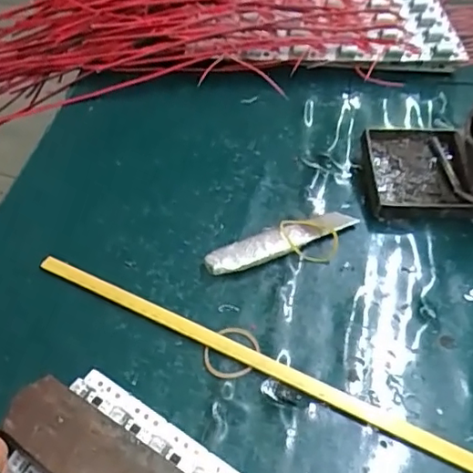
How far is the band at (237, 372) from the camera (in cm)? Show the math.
Edges: (202, 351), (259, 351)
Actual size ≈ 3.2 cm
Size in pixels = 259 − 202 = 57 px
Focal length ≈ 570 px
Depth = focal length × actual size ÷ size in pixels = 570 × 3.2 ÷ 57 = 32.0 cm
